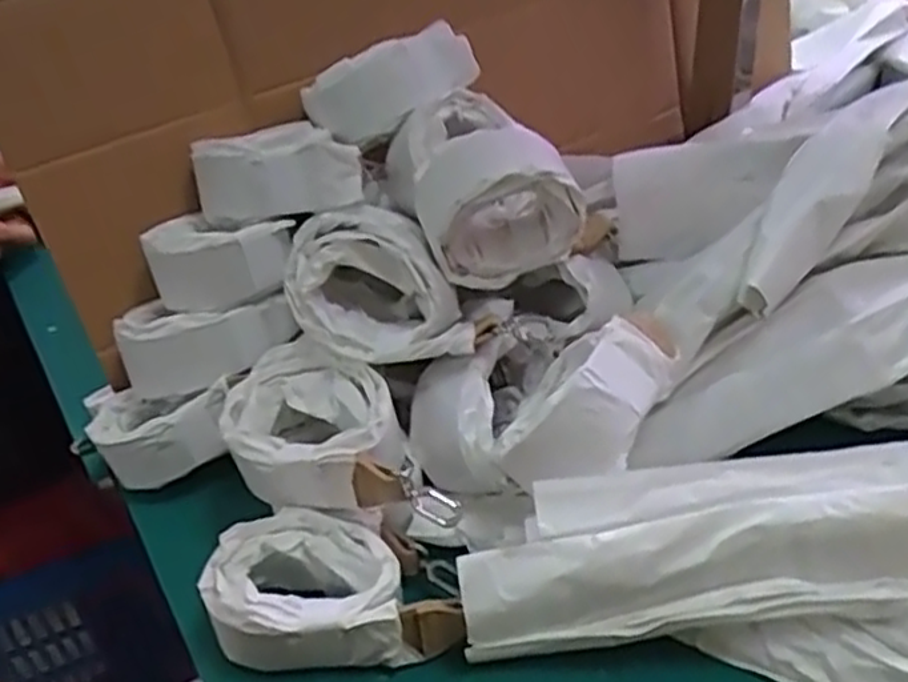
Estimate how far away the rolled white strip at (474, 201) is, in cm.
56.3
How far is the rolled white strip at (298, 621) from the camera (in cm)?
48.2
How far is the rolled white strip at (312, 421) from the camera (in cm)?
51.8
